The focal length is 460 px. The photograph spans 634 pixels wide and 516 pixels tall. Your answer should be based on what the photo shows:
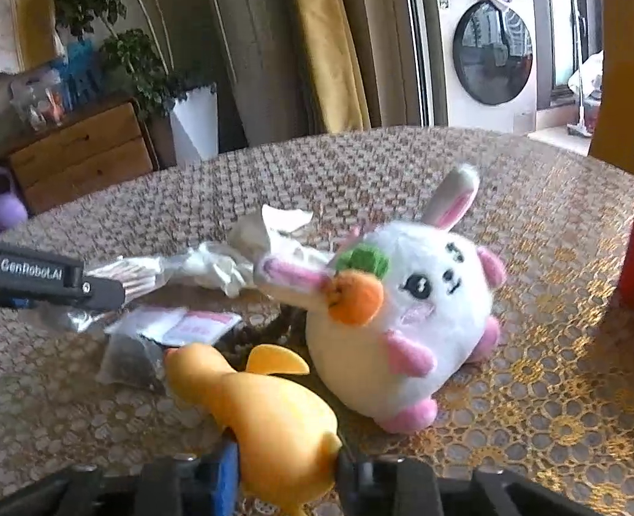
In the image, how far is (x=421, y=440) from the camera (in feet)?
0.681

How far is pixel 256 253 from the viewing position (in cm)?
33.7

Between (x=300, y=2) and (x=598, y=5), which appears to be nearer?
(x=300, y=2)

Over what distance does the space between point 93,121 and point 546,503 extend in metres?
1.682

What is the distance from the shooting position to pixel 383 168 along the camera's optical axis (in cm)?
49.4

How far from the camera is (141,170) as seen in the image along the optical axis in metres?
1.592

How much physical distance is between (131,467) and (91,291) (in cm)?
10.2

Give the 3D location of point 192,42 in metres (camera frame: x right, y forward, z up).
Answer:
(-0.464, 1.604, 0.859)

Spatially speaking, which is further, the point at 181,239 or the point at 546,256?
the point at 181,239

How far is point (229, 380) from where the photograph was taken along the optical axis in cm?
14.5

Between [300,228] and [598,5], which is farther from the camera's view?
[598,5]

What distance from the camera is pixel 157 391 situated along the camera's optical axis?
0.261 m

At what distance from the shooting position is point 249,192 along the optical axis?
1.619 ft

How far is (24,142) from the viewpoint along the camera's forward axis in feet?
4.510

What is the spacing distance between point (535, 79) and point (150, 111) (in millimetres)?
1622

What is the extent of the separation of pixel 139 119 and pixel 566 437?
1.651m

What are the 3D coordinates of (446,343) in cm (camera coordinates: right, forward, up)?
(5.7, 19.3, -3.6)

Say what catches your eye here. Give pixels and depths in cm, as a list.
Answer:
- yellow rubber duck (275, 423): 12.6 cm
- carrot (357, 299): 18.2 cm
